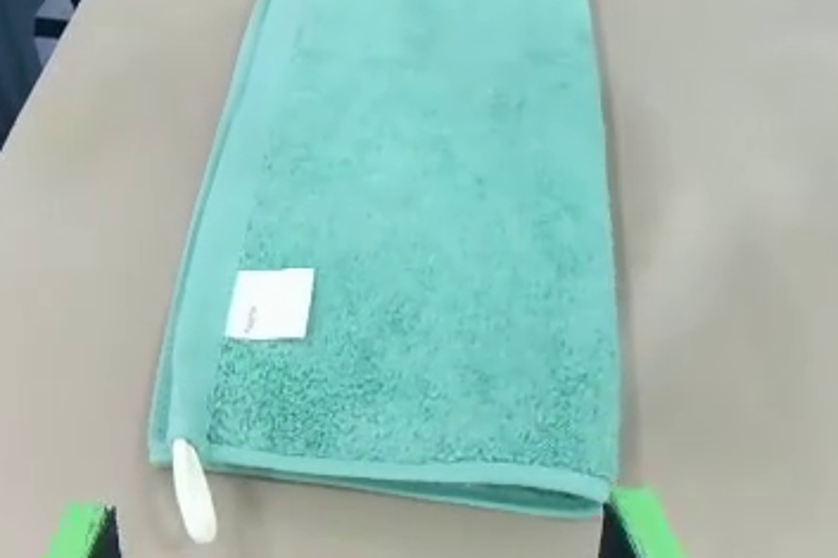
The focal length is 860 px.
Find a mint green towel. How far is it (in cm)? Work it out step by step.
Location: (407, 150)
Opposite edges: (207, 173), (612, 225)
Size in pixels = √((612 − 207)² + (225 − 173)²) = 408 px
True size ≈ 17.3 cm
Depth = focal length × true size ÷ size in pixels = 860 × 17.3 ÷ 408 = 36.5 cm
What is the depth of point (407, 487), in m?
0.30
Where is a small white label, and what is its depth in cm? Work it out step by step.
Location: (271, 302)
Opposite edges: (231, 303), (309, 303)
Size in pixels = 309 − 231 = 78 px
True size ≈ 3.1 cm
Depth = focal length × true size ÷ size in pixels = 860 × 3.1 ÷ 78 = 34.2 cm
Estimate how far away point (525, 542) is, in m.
0.29
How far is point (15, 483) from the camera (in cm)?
29.0
